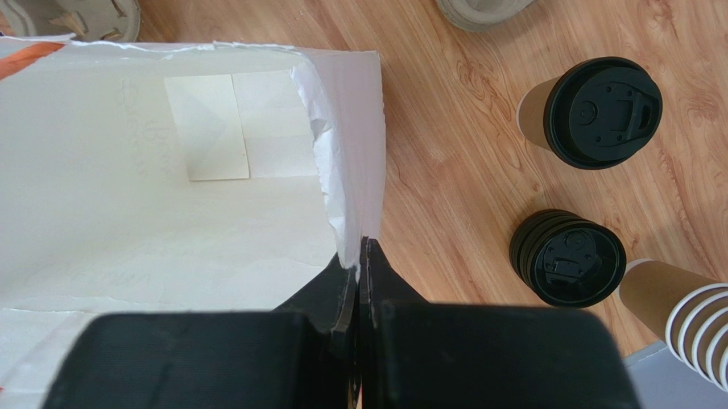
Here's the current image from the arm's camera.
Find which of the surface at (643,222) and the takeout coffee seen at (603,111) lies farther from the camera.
The surface at (643,222).
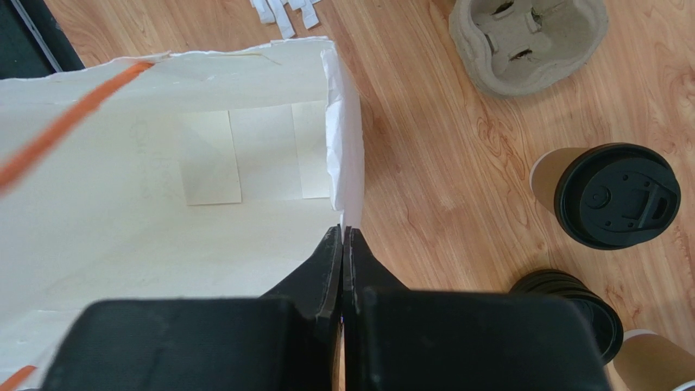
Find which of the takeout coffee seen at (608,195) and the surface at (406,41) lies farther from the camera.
The surface at (406,41).
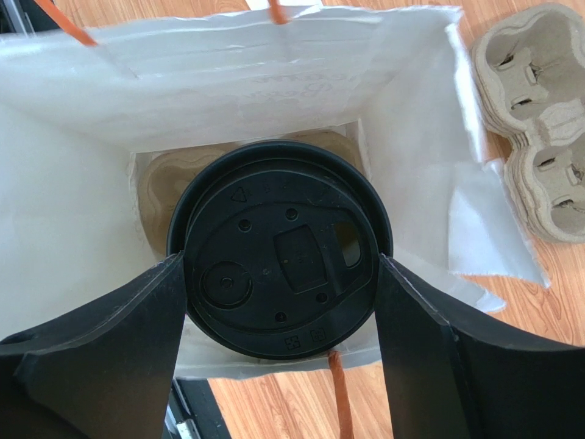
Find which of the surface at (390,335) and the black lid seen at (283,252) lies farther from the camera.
The black lid seen at (283,252).
